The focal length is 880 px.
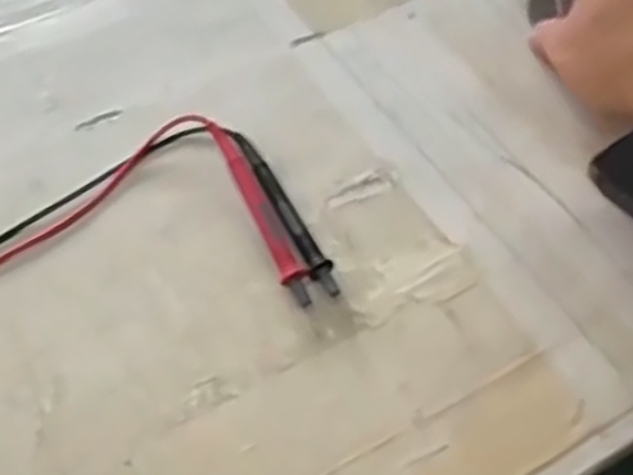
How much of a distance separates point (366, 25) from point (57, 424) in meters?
0.310

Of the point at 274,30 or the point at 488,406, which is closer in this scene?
the point at 488,406

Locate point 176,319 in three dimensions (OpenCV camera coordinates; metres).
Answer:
(-0.068, 0.039, 0.421)

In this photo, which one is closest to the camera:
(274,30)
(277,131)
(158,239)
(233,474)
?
(233,474)

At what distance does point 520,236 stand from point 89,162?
0.235 m

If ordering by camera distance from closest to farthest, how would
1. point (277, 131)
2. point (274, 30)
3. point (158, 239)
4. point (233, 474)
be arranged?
point (233, 474)
point (158, 239)
point (277, 131)
point (274, 30)

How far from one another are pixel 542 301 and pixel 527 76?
155 millimetres

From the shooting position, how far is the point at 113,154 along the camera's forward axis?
1.561 ft

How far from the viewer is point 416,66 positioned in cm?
53.7

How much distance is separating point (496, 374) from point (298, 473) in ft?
0.355

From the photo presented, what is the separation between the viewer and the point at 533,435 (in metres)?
0.411

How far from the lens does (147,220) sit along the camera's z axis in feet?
1.478

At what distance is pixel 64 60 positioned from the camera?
50.1 cm

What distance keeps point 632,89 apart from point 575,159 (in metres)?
0.058

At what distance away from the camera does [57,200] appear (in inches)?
18.11

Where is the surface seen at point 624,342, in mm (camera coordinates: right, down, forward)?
(150, 51, 439)

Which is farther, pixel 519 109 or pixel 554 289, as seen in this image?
pixel 519 109

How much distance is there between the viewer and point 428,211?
472 mm

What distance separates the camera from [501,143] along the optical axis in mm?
506

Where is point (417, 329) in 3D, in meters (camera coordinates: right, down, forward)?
(0.049, 0.045, 0.433)

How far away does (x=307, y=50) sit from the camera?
0.534 m

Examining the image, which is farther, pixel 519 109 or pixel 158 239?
pixel 519 109

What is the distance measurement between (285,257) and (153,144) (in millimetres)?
103
